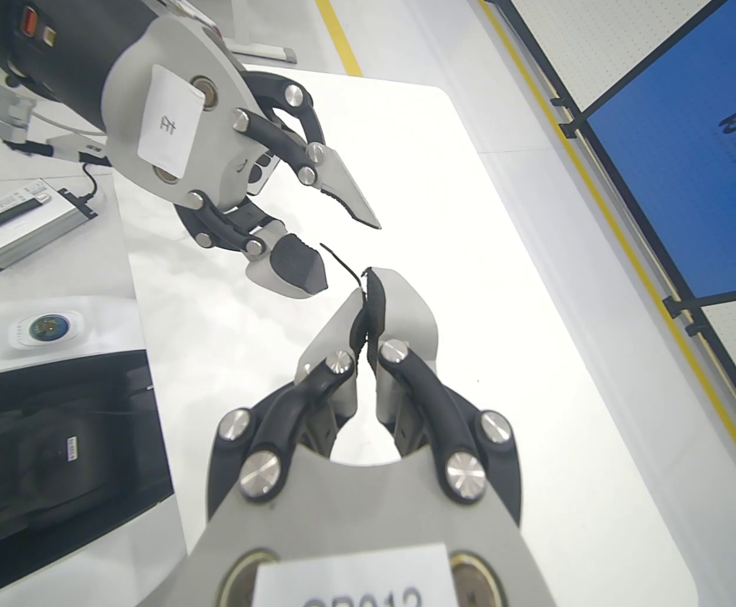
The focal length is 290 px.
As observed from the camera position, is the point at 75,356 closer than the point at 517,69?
Yes

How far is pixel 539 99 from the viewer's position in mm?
1837

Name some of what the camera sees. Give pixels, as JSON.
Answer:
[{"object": "zip tie", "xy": [343, 264]}]

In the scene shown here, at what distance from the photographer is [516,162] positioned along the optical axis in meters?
1.576

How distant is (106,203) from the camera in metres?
0.893

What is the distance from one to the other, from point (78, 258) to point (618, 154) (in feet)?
9.256

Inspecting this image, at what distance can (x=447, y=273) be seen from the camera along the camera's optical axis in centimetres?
41.3

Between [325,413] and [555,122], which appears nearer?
[325,413]

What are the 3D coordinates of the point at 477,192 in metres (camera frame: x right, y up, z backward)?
(0.206, 0.208, -0.482)

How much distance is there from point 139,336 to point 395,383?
671 mm

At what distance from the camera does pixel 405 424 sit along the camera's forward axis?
83mm

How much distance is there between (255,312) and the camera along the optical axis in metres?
0.309

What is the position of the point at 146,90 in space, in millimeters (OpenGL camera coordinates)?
(-89, 86, -103)

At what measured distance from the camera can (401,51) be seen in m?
1.540

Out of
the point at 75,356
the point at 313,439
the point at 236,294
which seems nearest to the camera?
the point at 313,439

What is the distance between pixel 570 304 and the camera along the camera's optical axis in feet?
4.564

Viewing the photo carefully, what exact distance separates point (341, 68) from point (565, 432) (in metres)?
1.788

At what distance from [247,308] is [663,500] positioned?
201.8 centimetres
